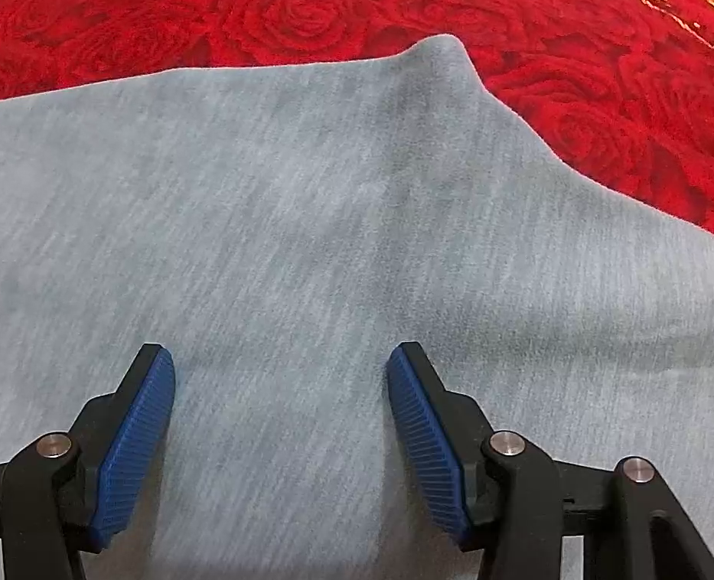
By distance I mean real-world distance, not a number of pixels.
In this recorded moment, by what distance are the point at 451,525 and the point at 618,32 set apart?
0.796ft

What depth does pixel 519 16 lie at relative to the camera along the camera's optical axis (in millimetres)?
194

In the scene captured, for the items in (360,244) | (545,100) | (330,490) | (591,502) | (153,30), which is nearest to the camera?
(591,502)

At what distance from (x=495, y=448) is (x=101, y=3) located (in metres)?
0.298

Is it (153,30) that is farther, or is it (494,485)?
(153,30)

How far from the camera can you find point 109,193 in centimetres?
13.9

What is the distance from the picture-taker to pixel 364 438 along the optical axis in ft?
0.363

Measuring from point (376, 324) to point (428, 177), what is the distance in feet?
0.142

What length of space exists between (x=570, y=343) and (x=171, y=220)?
0.392 ft

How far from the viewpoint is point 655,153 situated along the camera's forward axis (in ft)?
0.495

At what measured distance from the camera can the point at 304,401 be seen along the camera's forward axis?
0.114m

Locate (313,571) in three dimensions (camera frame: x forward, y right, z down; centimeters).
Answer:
(10.0, -0.8, 6.9)

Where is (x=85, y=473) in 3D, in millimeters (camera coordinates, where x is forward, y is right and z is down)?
(68, -46, 34)

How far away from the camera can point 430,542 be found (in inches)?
3.99

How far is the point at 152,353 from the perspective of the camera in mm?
106

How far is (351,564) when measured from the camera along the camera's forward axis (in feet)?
0.328

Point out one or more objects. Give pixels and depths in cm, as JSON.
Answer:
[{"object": "bed", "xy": [435, 9], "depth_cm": 19.4}, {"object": "grey pants", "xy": [251, 254], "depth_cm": 12.9}]

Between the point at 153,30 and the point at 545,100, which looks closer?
the point at 545,100
